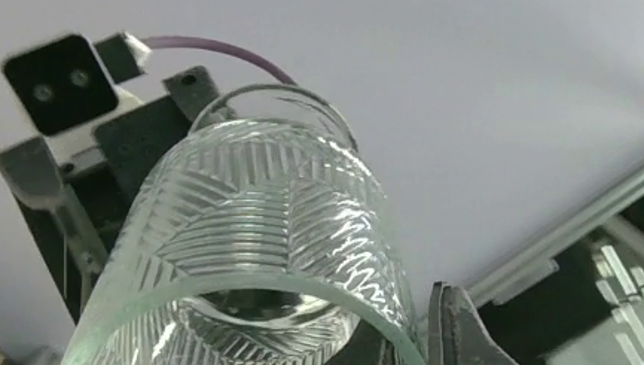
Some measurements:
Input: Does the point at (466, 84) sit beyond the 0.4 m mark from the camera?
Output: yep
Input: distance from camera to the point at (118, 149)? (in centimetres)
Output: 31.1 cm
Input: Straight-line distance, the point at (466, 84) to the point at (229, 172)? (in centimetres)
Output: 72.1 cm
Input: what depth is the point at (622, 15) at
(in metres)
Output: 0.799 m
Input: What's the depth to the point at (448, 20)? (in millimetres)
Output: 789 mm
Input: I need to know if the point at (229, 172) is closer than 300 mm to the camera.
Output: yep
